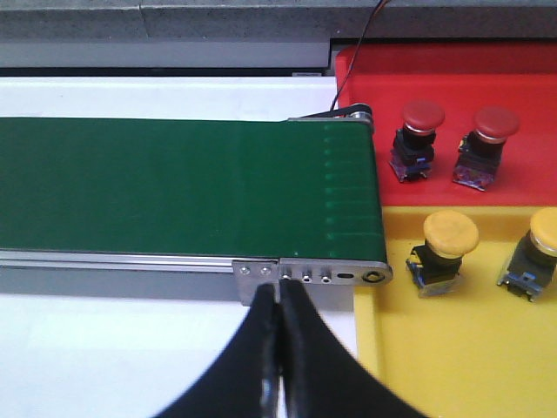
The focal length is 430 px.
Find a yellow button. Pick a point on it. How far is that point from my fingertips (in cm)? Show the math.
Where the fingertips would meet: at (286, 316), depth ~ 11.7 cm
Yellow button: at (451, 232), depth ~ 30.6 cm
Forward = object depth - fingertip depth = 30.6 - 11.7 = 18.9 cm
Right of the fingertips ~ 12.2 cm
Down from the fingertips ~ -0.8 cm
Total distance = sqrt(forward**2 + right**2 + down**2) = sqrt(18.9**2 + 12.2**2 + (-0.8)**2) = 22.5 cm
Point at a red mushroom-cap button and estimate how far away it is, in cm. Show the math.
Location: (422, 115)
Edges: (402, 115), (444, 115)
Size in pixels = 444 - 402 = 42 px
Physical size ~ 3.6 cm
Distance = focal length * physical size / size in pixels = 430 * 3.6 / 42 = 36.9 cm
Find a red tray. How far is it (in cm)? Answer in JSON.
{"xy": [466, 77], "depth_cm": 53.8}
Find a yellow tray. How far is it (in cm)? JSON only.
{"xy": [471, 352], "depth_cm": 32.6}
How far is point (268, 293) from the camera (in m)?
0.105
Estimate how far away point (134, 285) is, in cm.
37.9
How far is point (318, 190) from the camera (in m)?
0.347
